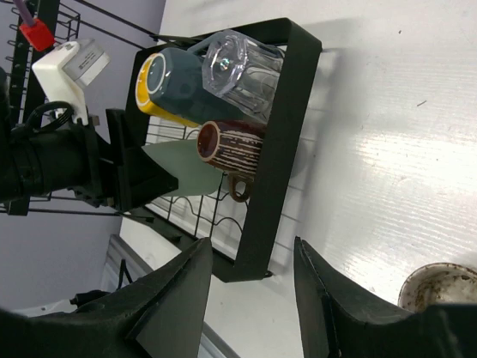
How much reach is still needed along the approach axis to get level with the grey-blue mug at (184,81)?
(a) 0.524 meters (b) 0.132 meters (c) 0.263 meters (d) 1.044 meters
c
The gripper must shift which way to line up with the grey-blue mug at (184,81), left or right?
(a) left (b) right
a
